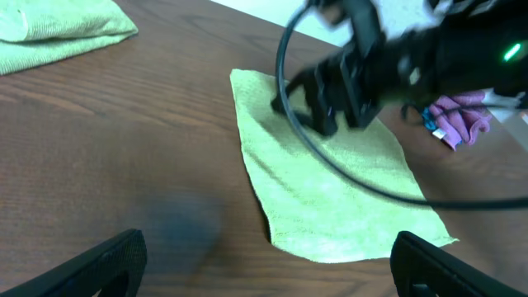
| end effector to the cloth at (336, 225) axial (m) | 0.17 |
| lateral move to align with the cloth at (336, 225) (m) | right: 0.08 |
